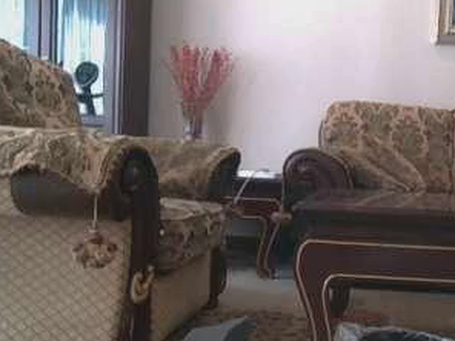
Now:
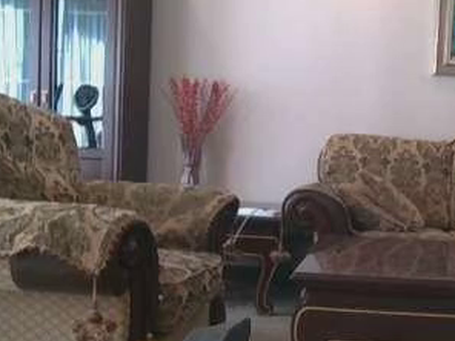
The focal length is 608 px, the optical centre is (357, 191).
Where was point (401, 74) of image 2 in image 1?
[403, 43]
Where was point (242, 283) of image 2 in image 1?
[242, 252]
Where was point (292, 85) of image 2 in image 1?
[293, 54]
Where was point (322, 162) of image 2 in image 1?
[323, 129]
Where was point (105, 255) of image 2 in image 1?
[106, 175]
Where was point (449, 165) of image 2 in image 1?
[451, 131]
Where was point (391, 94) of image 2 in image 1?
[392, 63]
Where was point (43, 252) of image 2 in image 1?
[44, 170]
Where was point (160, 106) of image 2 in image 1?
[161, 76]
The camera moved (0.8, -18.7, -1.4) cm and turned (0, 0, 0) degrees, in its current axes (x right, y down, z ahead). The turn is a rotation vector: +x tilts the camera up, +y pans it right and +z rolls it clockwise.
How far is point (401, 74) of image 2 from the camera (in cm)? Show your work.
Match in image 1: (403, 43)
Lens distortion: small
Without the rotation = (403, 43) rotated by (0, 0, 0) degrees = (403, 43)
Parallax in y = 43 − 74 = -31 px
Pixels from centre = 43 − 191 = -148 px
Depth = (focal length × move down − pixels from centre × move ahead) / parallax = (608 × (-18.7) − (-148) × (-1.4)) / (-31) = (-11369.6 − 207.2) / (-31) = -11576.8 / (-31) = 373.4 cm
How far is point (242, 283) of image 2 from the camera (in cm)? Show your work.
Match in image 1: (242, 252)
Lens distortion: small
Without the rotation = (242, 252) rotated by (0, 0, 0) degrees = (242, 252)
Parallax in y = 252 − 283 = -31 px
Pixels from centre = 252 − 191 = 61 px
Depth = (focal length × move down − pixels from centre × move ahead) / parallax = (608 × (-18.7) − 61 × (-1.4)) / (-31) = (-11369.6 − (-85.4)) / (-31) = -11284.2 / (-31) = 364.0 cm
